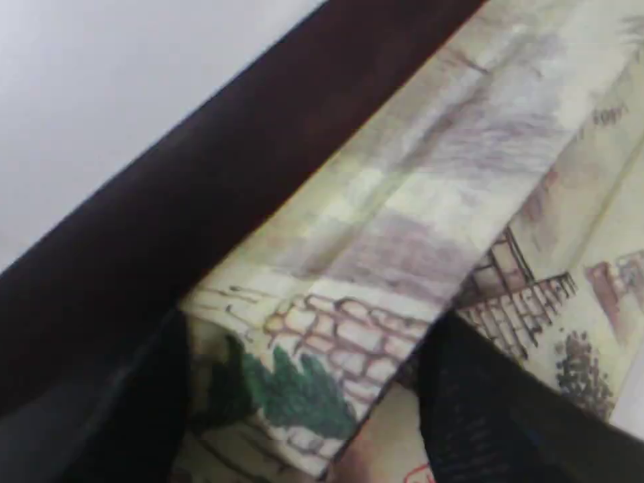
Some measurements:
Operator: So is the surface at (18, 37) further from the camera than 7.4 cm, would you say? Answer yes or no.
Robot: yes
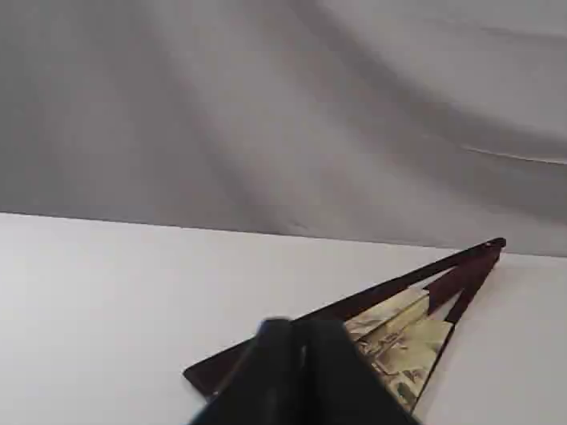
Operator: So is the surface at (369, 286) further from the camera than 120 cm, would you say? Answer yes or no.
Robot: no
